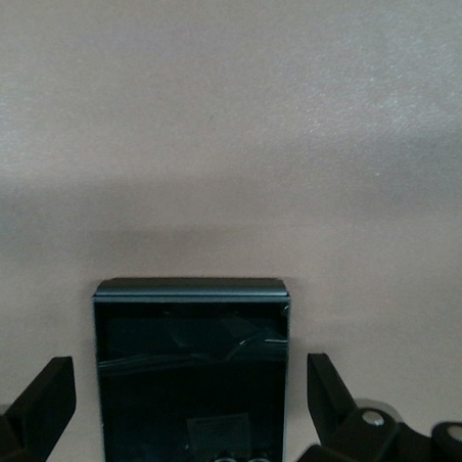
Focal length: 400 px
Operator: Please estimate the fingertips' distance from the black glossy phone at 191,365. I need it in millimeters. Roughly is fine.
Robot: 16 mm
